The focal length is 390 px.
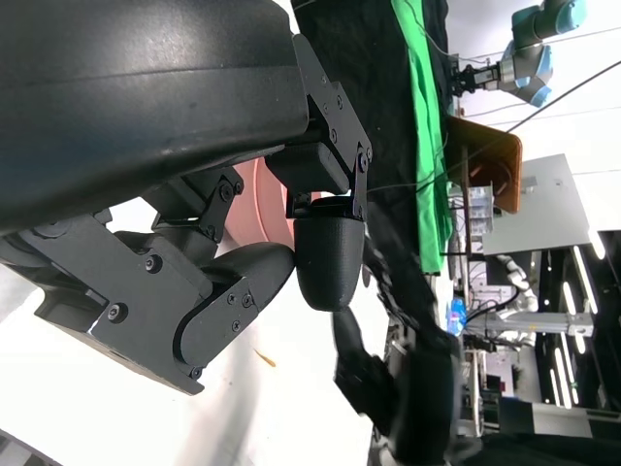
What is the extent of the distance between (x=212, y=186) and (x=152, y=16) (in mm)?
70

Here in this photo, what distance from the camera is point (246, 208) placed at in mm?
317

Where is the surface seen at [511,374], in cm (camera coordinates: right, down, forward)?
(214.2, 154.3, 417.1)

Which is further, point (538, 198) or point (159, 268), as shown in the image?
point (538, 198)

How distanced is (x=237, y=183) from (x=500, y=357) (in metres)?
4.792

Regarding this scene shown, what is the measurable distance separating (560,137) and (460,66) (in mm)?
1040

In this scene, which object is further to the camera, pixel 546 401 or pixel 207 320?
pixel 546 401

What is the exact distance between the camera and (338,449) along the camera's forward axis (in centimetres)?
56.8

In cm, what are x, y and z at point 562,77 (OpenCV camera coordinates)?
(127.0, -80.5, 196.3)

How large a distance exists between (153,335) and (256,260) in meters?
0.045

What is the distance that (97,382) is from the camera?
223mm

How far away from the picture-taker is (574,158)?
2173 mm

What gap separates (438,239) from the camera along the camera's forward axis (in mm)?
1136

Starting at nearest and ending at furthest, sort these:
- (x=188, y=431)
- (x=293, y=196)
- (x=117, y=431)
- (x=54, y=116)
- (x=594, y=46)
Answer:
1. (x=54, y=116)
2. (x=293, y=196)
3. (x=117, y=431)
4. (x=188, y=431)
5. (x=594, y=46)

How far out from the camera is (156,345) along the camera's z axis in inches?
3.42

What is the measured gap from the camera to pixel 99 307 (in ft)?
0.249

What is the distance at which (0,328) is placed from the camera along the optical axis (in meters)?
0.180
